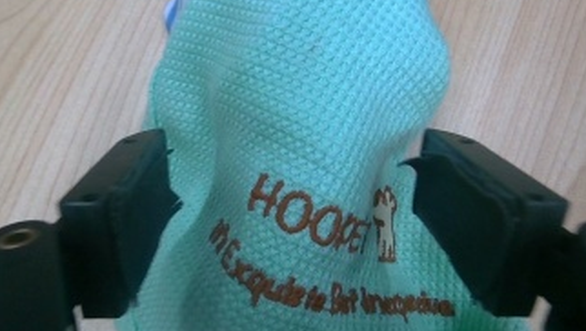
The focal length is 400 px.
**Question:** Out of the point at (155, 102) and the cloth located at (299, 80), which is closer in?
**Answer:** In the depth comparison of the point at (155, 102) and the cloth located at (299, 80), the closer one is the cloth located at (299, 80).

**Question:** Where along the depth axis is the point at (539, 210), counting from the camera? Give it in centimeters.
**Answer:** In this image, the depth of the point at (539, 210) is roughly 7.1 cm.

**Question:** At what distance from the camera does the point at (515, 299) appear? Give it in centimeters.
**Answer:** The point at (515, 299) is at a depth of 7.9 cm.

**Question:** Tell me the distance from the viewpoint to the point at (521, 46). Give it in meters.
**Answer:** The depth of the point at (521, 46) is 0.157 m.

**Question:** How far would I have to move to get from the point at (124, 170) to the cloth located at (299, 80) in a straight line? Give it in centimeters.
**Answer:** The point at (124, 170) and the cloth located at (299, 80) are 4.6 cm apart.

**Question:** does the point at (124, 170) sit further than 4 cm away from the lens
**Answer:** yes

